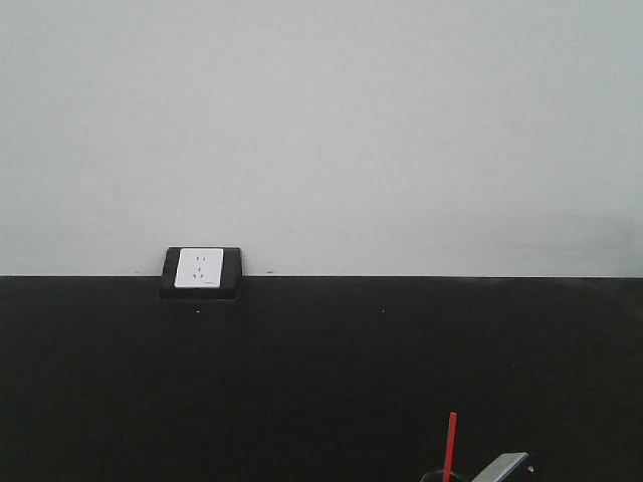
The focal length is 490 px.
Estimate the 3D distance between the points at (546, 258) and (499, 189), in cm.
19.7
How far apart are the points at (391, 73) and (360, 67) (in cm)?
5.7
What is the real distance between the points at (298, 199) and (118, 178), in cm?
35.5
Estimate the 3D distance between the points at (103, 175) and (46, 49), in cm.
23.5
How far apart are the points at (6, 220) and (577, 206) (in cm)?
113.7
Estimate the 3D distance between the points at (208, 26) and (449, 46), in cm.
41.8
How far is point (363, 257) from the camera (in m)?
1.030
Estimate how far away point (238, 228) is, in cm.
99.9
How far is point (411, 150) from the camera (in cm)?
93.4
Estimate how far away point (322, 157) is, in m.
0.939
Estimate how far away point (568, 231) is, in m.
1.012
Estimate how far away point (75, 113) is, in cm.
90.5
